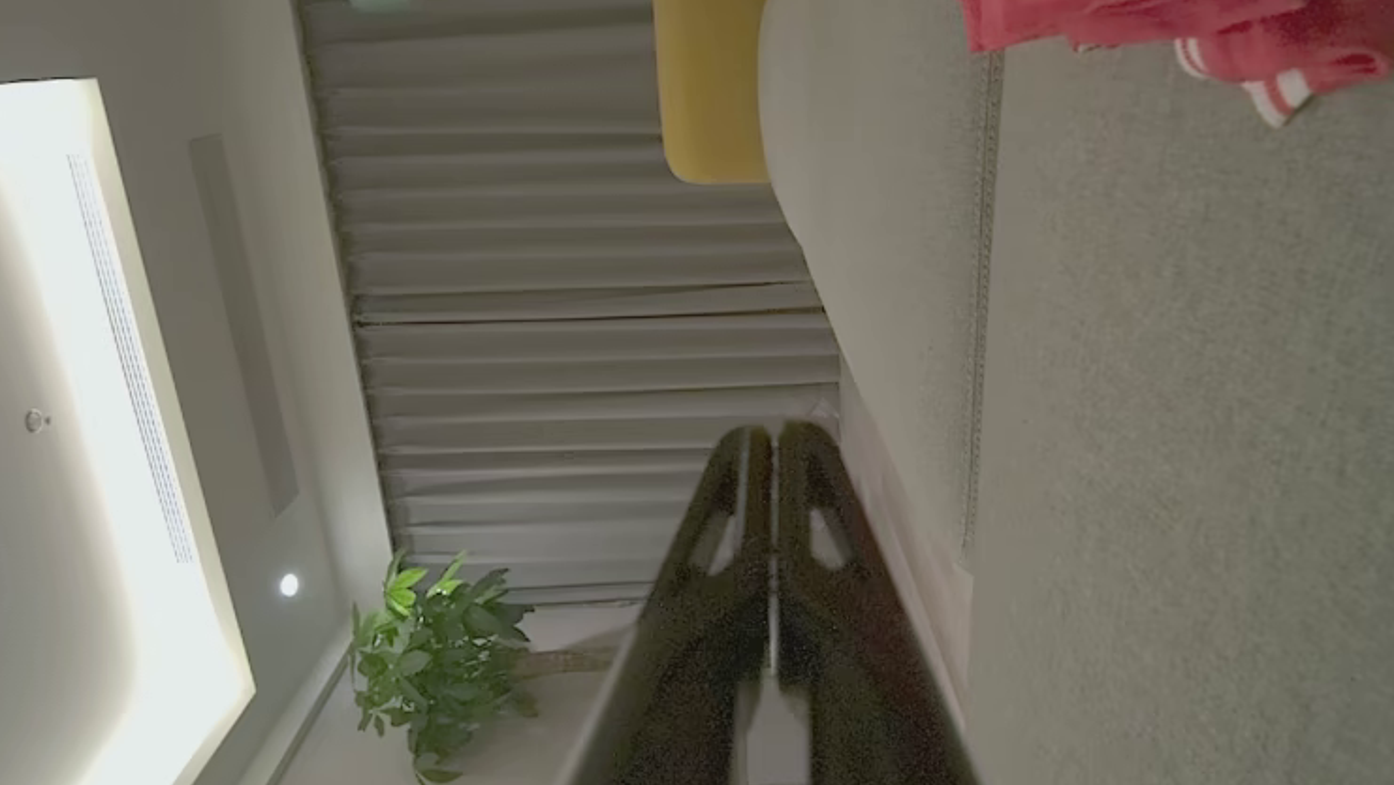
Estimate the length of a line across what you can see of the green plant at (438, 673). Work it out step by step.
True size: about 58.0 cm
Opposite edges: (355, 681), (516, 667)
Size in pixels = sqrt((516 - 355)^2 + (681 - 667)^2) = 162 px
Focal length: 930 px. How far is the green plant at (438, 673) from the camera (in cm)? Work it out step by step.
Distance from the camera = focal length * true size / size in pixels = 930 * 58.0 / 162 = 333.0 cm
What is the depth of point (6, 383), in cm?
254.6
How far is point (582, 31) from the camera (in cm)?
350.9
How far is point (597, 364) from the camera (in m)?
3.956
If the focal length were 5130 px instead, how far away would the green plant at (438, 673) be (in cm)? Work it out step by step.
Distance from the camera = focal length * true size / size in pixels = 5130 * 58.0 / 162 = 1836.7 cm
